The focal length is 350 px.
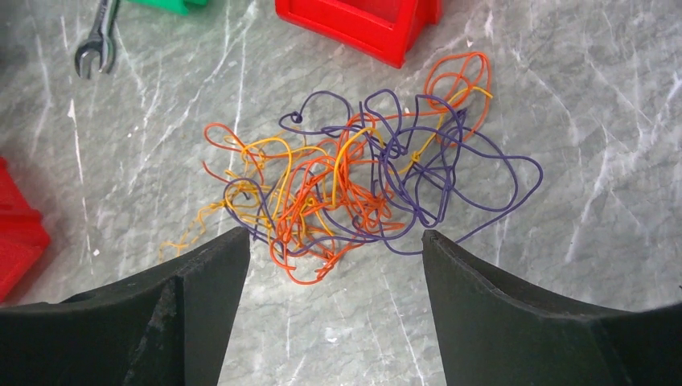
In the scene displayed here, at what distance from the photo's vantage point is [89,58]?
1.252 ft

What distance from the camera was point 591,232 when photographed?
0.233 metres

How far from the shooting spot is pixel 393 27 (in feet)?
0.783

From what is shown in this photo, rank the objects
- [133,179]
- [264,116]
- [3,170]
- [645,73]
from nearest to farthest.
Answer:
[645,73] < [264,116] < [133,179] < [3,170]

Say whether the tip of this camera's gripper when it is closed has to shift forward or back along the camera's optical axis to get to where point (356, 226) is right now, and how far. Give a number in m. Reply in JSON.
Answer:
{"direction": "forward", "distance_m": 0.125}

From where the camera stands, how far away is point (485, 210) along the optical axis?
0.253 metres

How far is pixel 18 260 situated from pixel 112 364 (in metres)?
0.367

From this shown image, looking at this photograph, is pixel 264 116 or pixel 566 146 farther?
pixel 264 116

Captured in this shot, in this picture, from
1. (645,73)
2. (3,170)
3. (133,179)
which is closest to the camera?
(645,73)

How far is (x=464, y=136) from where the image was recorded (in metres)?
0.264

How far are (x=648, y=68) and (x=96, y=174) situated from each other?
489mm

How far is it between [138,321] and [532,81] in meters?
0.280

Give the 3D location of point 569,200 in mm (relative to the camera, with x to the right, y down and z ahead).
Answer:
(153, 6, 239)

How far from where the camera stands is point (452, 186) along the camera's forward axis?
0.855 feet

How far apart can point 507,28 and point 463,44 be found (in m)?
0.034

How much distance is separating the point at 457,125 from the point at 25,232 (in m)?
0.411

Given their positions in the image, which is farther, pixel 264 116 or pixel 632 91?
pixel 264 116

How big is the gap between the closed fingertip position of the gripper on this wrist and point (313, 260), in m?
0.141

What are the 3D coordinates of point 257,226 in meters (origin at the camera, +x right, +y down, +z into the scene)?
(-0.077, 0.030, 0.300)

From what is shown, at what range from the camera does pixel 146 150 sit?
345 millimetres

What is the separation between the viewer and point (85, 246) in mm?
350

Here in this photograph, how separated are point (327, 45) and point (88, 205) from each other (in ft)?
0.960

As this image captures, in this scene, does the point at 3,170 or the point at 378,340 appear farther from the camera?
the point at 3,170

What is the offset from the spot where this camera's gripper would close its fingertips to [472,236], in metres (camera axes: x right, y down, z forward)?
(0.097, 0.014, 0.104)

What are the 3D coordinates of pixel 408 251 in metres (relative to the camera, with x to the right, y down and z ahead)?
(0.047, 0.045, 0.264)

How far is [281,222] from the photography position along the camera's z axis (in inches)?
11.22

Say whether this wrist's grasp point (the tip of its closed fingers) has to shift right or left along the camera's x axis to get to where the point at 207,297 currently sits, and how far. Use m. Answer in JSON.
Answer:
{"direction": "left", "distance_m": 0.036}
